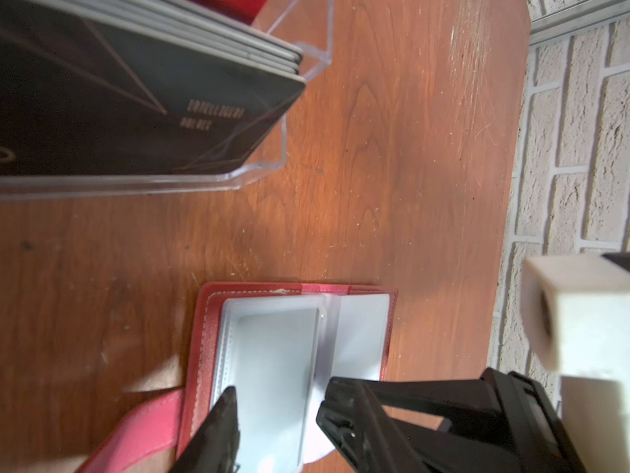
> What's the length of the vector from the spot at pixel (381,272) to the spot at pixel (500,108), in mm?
approx. 367 millimetres
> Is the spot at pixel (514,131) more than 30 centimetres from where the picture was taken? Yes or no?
yes
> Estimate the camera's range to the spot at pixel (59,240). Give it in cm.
approx. 7.4 centimetres
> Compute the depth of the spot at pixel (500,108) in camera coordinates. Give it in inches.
approx. 16.6 inches
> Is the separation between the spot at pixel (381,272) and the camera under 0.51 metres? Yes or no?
yes
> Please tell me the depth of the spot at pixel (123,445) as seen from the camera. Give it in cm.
approx. 8.6 centimetres
